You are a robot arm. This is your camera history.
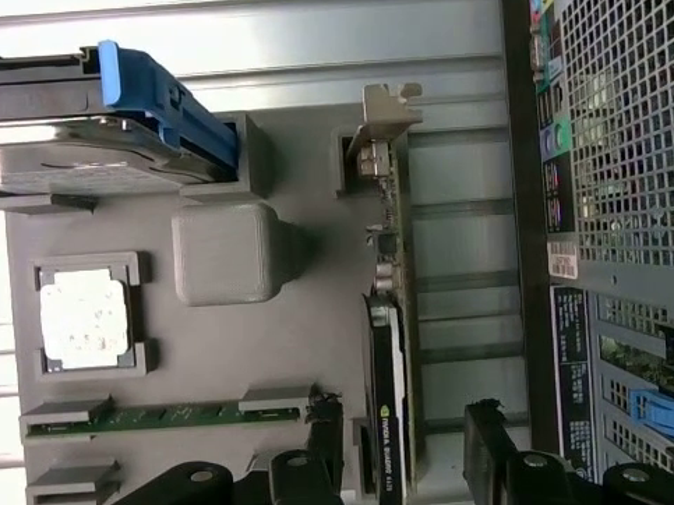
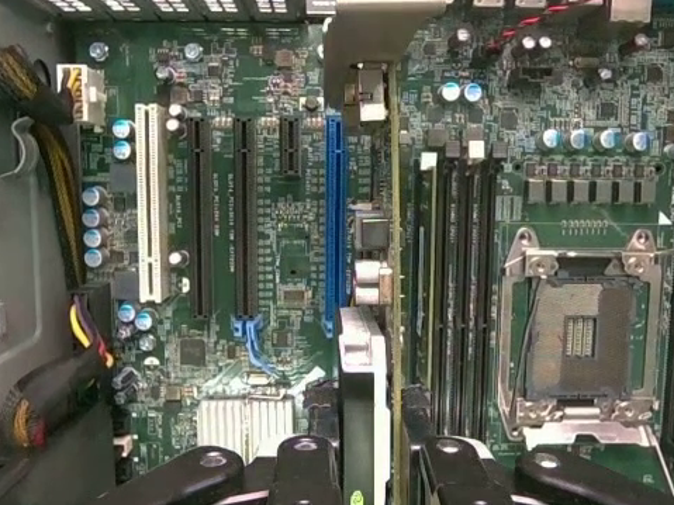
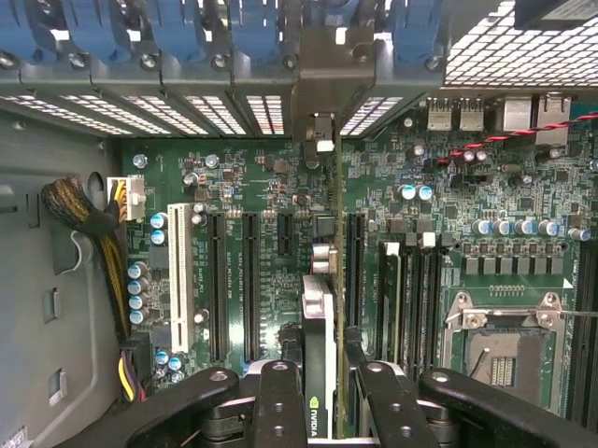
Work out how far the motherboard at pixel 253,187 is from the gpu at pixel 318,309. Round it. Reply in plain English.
The real-world distance between the motherboard at pixel 253,187 and the gpu at pixel 318,309 is approximately 10 centimeters.
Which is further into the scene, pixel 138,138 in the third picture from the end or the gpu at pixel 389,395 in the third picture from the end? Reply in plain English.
Of pixel 138,138 in the third picture from the end and the gpu at pixel 389,395 in the third picture from the end, the one with the larger depth is the gpu at pixel 389,395 in the third picture from the end.
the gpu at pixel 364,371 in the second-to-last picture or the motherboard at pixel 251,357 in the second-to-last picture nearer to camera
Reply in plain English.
Looking at the gpu at pixel 364,371 in the second-to-last picture and the motherboard at pixel 251,357 in the second-to-last picture, the camera sits closer to the gpu.
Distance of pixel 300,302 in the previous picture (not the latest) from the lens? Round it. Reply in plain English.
Pixel 300,302 in the previous picture (not the latest) has a depth from the camera of 26 centimeters.
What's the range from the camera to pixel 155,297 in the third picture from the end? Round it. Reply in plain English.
Looking through the camera, pixel 155,297 in the third picture from the end is about 30 centimeters away.
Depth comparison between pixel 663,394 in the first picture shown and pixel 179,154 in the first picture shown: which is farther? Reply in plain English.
From the camera's viewpoint, the farther of pixel 663,394 in the first picture shown and pixel 179,154 in the first picture shown is pixel 179,154 in the first picture shown.
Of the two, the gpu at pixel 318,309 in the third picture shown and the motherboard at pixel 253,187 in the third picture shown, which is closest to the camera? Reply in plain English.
Comparing how far the gpu at pixel 318,309 in the third picture shown and the motherboard at pixel 253,187 in the third picture shown are from the camera, the nearer is the gpu.
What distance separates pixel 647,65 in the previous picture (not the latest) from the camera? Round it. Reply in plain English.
The distance between the lens and pixel 647,65 in the previous picture (not the latest) is 25 centimeters.
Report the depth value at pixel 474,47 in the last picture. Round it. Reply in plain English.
The camera's distance to pixel 474,47 in the last picture comes out to 13 centimeters.
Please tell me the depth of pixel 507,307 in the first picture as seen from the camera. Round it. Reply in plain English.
The camera sees pixel 507,307 in the first picture at a depth of 30 centimeters.
